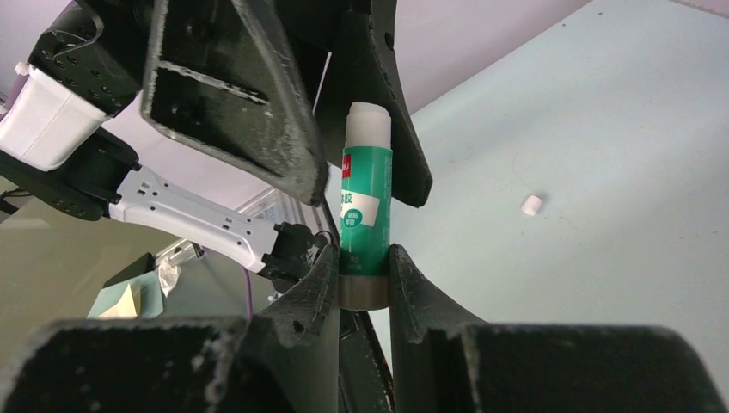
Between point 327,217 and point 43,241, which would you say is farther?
point 43,241

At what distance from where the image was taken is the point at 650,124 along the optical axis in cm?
52.0

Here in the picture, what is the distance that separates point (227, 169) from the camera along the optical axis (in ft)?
2.506

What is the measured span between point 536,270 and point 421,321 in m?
0.461

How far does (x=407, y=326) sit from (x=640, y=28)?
0.784 m

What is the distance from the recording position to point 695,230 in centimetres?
42.5

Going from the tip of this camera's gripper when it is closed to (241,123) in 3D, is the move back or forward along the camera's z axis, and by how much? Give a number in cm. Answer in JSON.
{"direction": "back", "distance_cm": 3.3}

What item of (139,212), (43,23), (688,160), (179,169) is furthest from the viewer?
(179,169)

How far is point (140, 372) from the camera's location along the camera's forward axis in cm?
3.2

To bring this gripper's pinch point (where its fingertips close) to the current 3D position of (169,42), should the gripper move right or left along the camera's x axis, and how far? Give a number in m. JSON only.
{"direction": "left", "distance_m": 0.067}

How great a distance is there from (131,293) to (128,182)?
0.469 meters

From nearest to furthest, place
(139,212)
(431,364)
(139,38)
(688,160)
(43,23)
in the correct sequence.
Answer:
(431,364) → (139,38) → (139,212) → (688,160) → (43,23)

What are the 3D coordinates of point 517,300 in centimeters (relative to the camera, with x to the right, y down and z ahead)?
(19.1, 11.8, 46.9)

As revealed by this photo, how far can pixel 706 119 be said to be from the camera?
48.9 centimetres

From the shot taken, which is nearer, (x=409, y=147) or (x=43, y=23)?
(x=409, y=147)

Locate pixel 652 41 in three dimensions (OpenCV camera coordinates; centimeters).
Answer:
(46.4, -27.1, 59.6)

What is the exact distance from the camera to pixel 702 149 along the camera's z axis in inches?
18.49

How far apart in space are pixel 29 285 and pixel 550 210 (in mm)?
1284

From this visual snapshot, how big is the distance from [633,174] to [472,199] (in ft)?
0.703

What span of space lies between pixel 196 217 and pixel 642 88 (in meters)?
0.667

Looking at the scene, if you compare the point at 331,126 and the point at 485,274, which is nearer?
the point at 331,126

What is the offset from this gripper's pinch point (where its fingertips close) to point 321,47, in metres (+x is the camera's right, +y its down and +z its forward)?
(-0.021, -0.094, 0.028)

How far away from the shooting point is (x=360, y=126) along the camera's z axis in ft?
0.447

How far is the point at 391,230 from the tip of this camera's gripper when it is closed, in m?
0.472

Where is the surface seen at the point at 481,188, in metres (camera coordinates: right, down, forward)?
(0.182, -0.032, 0.587)

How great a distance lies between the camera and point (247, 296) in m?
0.681

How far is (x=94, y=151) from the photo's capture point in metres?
0.411
